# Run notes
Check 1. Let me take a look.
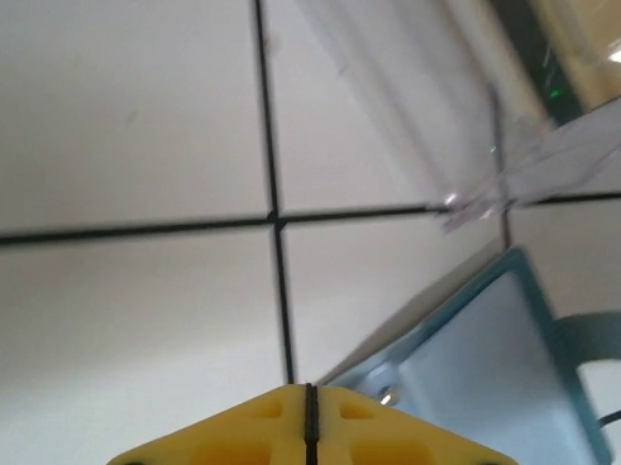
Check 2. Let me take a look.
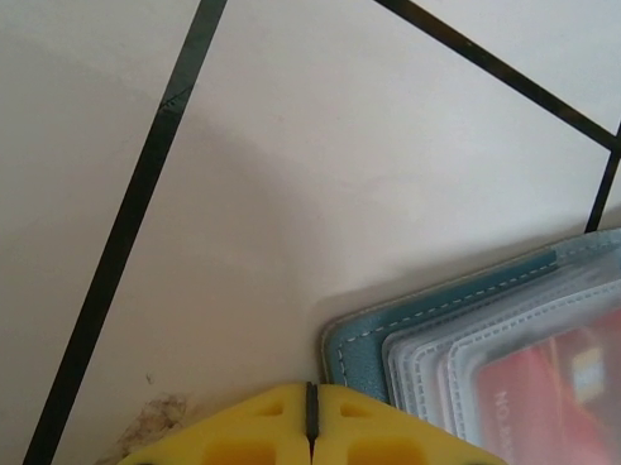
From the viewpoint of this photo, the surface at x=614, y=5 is 117 millimeters away.
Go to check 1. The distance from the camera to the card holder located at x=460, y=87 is 192 millimeters.
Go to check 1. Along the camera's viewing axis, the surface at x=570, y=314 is 217 millimeters out.
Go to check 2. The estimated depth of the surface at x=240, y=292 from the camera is 88 millimeters.
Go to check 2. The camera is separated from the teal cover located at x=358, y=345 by 92 millimeters.
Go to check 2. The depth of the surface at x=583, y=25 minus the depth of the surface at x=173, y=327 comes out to 30 millimeters.
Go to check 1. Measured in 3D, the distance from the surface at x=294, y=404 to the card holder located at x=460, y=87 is 151 millimeters.
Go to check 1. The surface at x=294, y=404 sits 81 millimeters from the camera.
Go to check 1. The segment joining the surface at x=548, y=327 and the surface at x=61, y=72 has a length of 197 millimeters.
